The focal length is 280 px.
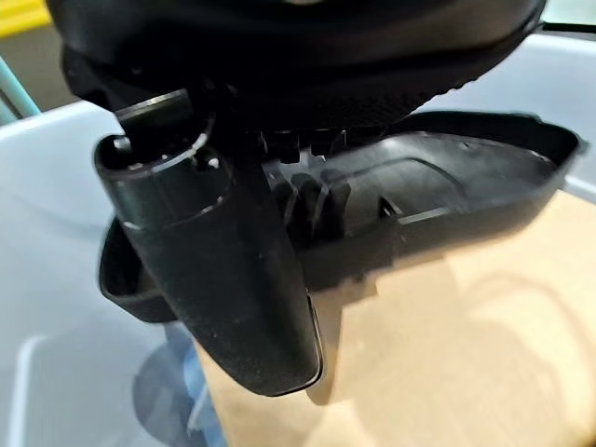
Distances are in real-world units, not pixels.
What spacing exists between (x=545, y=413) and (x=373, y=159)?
17.5 centimetres

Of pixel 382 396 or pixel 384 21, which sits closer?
pixel 384 21

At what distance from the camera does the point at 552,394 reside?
0.362 feet

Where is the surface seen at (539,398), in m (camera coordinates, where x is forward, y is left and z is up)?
(0.110, -0.096, -0.066)

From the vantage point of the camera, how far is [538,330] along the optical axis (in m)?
0.128

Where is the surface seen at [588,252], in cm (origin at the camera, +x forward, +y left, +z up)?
(15.6, -16.4, -1.2)

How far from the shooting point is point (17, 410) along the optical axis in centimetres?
16.8

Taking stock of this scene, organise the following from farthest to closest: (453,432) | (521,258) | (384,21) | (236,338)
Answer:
1. (521,258)
2. (453,432)
3. (236,338)
4. (384,21)

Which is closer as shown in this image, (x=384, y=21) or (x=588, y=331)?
(x=384, y=21)

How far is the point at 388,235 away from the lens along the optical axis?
142mm

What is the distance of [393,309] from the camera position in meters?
0.145

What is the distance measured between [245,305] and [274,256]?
0.044 feet

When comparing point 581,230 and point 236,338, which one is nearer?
point 236,338

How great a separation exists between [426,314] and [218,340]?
11.1 cm

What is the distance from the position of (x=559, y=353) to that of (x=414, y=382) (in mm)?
64

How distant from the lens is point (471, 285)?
148 mm

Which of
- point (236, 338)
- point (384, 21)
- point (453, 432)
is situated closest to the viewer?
point (384, 21)

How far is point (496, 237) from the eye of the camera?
0.548 ft

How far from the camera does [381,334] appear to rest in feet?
0.450

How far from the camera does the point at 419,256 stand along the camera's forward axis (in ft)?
0.535

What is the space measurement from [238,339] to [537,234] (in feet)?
0.615

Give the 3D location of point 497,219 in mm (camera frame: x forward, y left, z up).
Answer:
(159, -114, 7)

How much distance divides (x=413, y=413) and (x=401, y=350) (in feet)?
0.084
